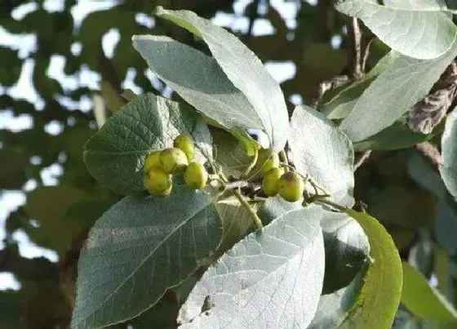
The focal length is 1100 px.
<question>What's your best estimate of how long the sunlit leaf @ [241, 72] is?</question>
<answer>It's about 7.8 cm long.</answer>
<question>Set the gripper width for the green leaf @ [264, 277]: how wide is it?</question>
<answer>About 4.0 cm across.</answer>
<question>What does the cluster of green berry @ [174, 166] measure across?</question>
<answer>Approximately 2.3 cm.</answer>
<question>Give your best guess for how wide the unripe fruit @ [290, 186] is.</question>
<answer>About 1.0 cm across.</answer>
<question>How much is the distance from the twig @ [354, 48] to the sunlit leaf @ [241, 72]?</question>
<answer>About 17.3 cm, straight-line.</answer>
